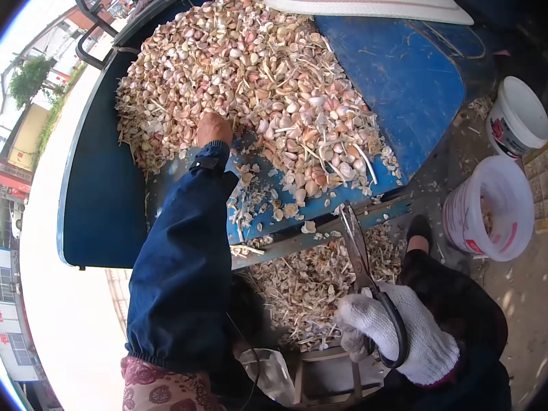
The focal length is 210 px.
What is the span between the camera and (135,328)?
0.13 meters

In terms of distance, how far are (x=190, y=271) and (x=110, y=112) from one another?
0.58 metres

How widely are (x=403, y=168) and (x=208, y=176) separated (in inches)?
12.60

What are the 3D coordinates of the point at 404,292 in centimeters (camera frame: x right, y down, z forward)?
(12.0, 7.9, 15.5)

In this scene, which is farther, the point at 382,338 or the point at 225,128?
the point at 225,128

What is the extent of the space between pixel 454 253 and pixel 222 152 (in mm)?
777

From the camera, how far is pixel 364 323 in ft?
0.45

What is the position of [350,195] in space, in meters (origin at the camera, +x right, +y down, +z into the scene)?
(0.130, -0.018, 0.341)

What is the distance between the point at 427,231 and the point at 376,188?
1.477ft

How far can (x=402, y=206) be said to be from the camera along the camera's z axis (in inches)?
12.38

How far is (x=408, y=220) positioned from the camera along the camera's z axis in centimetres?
61.3

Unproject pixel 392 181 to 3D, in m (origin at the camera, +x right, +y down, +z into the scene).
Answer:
(0.206, -0.043, 0.322)

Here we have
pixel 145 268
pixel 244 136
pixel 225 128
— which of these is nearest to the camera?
pixel 145 268

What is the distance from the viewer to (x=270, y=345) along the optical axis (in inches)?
26.85

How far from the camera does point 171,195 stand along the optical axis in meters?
0.28

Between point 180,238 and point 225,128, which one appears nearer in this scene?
point 180,238

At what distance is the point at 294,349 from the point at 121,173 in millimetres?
815

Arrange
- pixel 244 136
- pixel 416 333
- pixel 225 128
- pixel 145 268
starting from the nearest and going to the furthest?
1. pixel 416 333
2. pixel 145 268
3. pixel 225 128
4. pixel 244 136

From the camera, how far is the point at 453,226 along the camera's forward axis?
46.2 centimetres

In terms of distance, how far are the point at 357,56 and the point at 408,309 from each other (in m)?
0.36

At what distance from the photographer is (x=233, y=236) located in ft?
1.32

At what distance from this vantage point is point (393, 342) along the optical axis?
12.1 cm
